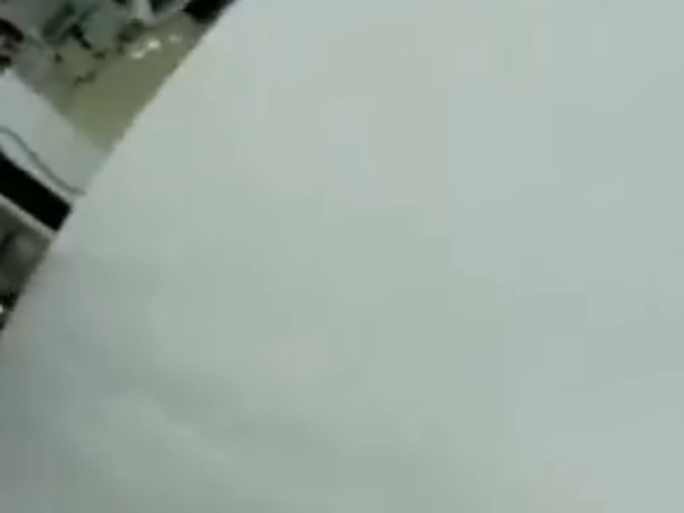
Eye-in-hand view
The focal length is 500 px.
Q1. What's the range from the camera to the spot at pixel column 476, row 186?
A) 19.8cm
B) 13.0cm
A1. A)

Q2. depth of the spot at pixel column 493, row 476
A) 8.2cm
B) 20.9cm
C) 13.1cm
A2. C)

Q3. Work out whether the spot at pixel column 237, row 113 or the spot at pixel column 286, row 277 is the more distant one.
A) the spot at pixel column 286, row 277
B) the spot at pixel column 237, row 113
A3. B)

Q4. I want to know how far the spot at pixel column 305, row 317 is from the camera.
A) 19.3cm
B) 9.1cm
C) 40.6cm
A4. A)

